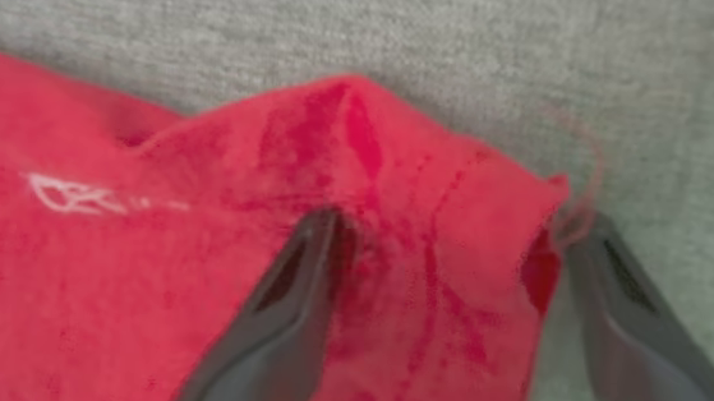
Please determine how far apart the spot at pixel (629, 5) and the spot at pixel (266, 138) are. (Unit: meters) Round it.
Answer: About 0.06 meters.
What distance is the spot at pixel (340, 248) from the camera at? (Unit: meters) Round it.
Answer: About 0.10 meters.
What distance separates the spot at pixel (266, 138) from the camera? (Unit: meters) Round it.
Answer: About 0.09 meters.
